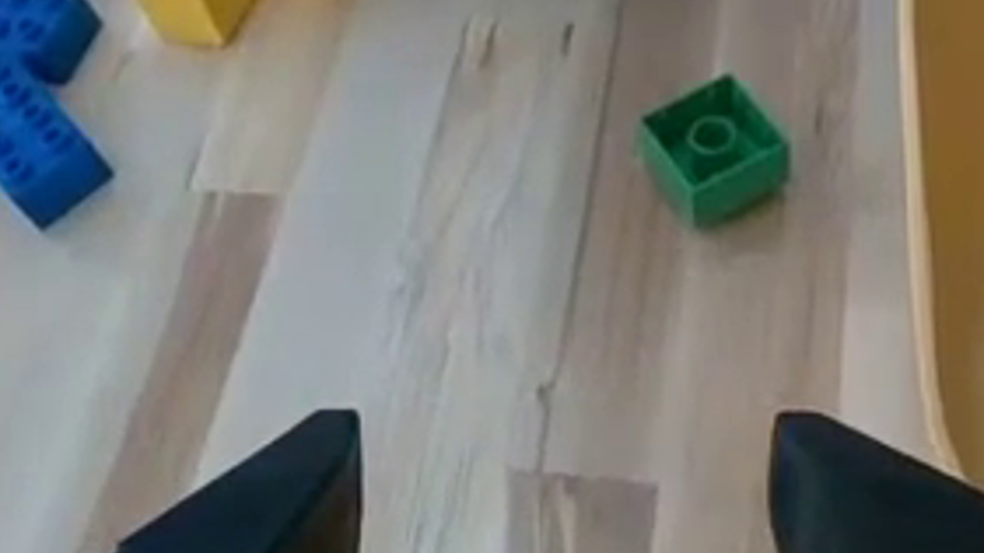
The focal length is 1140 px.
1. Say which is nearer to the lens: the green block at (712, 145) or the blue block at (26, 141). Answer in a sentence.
Of the green block at (712, 145) and the blue block at (26, 141), the camera is closer to the green block.
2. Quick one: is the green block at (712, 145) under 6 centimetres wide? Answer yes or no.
Yes.
